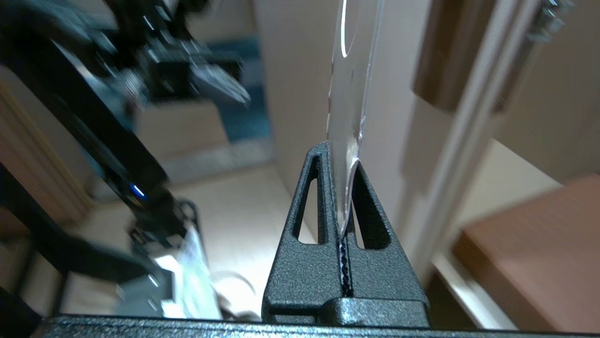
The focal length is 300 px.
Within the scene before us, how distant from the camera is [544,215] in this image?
0.642 metres

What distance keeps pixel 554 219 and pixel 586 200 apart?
4.34 inches

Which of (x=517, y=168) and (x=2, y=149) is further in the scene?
(x=2, y=149)

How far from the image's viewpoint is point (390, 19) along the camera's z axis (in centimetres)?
44.2

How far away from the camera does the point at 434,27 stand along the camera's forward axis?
35.7 centimetres

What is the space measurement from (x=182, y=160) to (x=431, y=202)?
1.458 m

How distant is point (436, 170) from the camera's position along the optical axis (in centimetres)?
45.1

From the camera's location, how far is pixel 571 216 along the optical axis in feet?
2.084

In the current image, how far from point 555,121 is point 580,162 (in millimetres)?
125

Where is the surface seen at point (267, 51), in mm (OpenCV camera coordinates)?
(-120, -427, 1064)

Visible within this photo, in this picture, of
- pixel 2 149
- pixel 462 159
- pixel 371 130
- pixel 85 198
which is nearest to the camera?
pixel 462 159

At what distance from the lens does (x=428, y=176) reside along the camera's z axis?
1.557ft

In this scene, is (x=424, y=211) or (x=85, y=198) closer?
(x=424, y=211)

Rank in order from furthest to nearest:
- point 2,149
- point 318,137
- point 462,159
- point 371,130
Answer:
point 2,149 > point 318,137 > point 371,130 > point 462,159

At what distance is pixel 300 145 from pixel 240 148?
2.577 ft

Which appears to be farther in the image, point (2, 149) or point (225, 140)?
point (225, 140)

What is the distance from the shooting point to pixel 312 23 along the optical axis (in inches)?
26.73

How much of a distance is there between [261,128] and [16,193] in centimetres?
148.7

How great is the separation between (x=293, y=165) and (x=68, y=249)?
3.165 feet

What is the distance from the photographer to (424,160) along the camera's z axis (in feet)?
1.541

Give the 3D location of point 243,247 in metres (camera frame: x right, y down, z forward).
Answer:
(-0.249, 0.321, 1.279)

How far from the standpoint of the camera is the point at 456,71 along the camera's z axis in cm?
34.8

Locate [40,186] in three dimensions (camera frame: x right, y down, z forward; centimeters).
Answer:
(-111.3, 6.1, 126.9)
